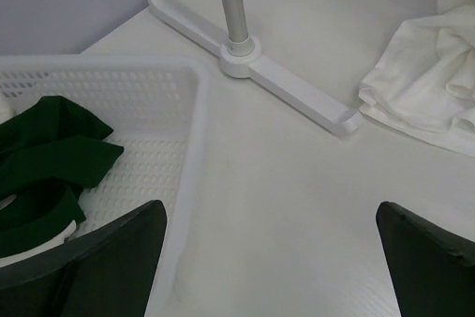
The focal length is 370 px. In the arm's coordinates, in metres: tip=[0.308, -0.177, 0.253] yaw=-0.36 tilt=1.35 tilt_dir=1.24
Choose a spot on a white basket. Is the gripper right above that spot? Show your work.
White basket: pixel (151, 98)
Spot straight below the gripper: (304, 297)
Gap right in the picture ≈ -0.168 m
Gap up in the picture ≈ 0.208 m
Picture right, in the arm's axes = (cos(yaw), sin(yaw)) = (cos(-0.36), sin(-0.36)) = (0.936, -0.352)
Picture up, in the arm's axes = (-sin(yaw), cos(yaw)) = (0.352, 0.936)
Move = gap right × picture right + gap up × picture up = -0.168 × (0.936, -0.352) + 0.208 × (0.352, 0.936) = (-0.084, 0.254) m
New position = tip + move = (0.308, -0.177) + (-0.084, 0.254) = (0.224, 0.077) m
Distance to move = √((-0.084)² + 0.254²) = 0.268 m
Lined up (within 0.02 m)? 0.268 ≥ 0.02, so no
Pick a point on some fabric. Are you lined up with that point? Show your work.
Fabric: pixel (467, 78)
Spot straight below the gripper: (304, 297)
Gap right in the picture ≈ 0.210 m
Gap up in the picture ≈ 0.255 m
Picture right, in the arm's axes = (cos(yaw), sin(yaw)) = (cos(-0.36), sin(-0.36)) = (0.936, -0.352)
Picture up, in the arm's axes = (-sin(yaw), cos(yaw)) = (0.352, 0.936)
Move = gap right × picture right + gap up × picture up = 0.210 × (0.936, -0.352) + 0.255 × (0.352, 0.936) = (0.286, 0.165) m
New position = tip + move = (0.308, -0.177) + (0.286, 0.165) = (0.594, -0.012) m
Distance to move = √(0.286² + 0.165²) = 0.330 m
Lined up (within 0.02 m)? 0.330 ≥ 0.02, so no
